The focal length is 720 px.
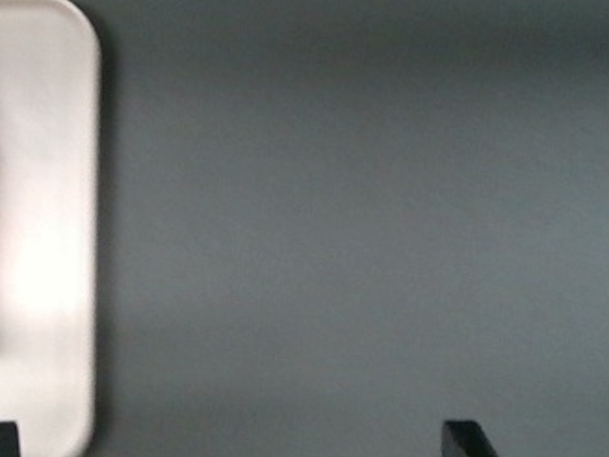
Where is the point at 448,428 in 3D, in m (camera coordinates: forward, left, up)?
(0.138, -0.027, -0.037)

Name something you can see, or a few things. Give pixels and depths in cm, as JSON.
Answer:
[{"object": "tray", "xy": [47, 205], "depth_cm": 40.1}]

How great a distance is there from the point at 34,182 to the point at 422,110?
0.730 feet

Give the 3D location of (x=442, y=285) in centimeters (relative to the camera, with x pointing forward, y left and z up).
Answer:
(39.6, -7.5, -3.0)

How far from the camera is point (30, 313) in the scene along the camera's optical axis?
0.402m

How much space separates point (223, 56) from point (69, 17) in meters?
0.092

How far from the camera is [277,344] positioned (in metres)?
0.400

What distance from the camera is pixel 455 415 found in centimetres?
39.8

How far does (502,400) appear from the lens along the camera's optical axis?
1.302 feet

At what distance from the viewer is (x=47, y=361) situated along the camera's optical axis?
1.321 ft

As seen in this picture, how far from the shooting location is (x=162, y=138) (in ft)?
1.310

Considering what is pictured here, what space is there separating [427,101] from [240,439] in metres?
0.213

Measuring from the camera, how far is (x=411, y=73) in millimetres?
394

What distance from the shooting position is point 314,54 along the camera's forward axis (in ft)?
1.297

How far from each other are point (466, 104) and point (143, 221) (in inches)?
7.50
